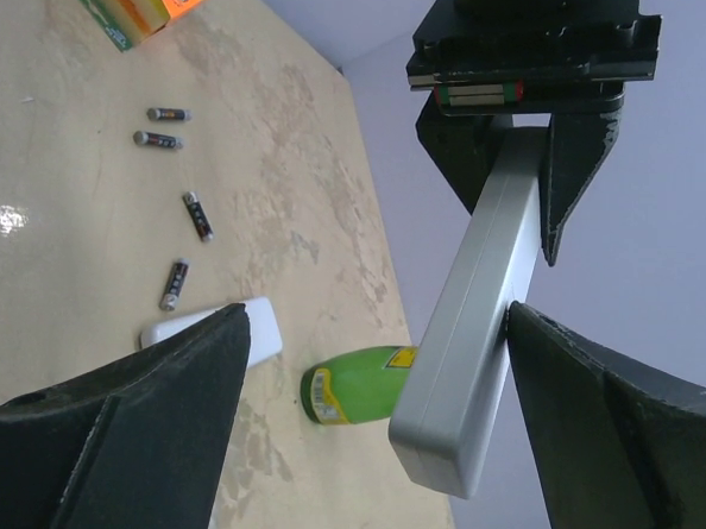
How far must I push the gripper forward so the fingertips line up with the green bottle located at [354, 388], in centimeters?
9.7

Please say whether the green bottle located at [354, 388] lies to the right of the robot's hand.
no

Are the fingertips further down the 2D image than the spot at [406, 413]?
no

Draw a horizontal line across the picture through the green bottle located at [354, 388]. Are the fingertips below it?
no

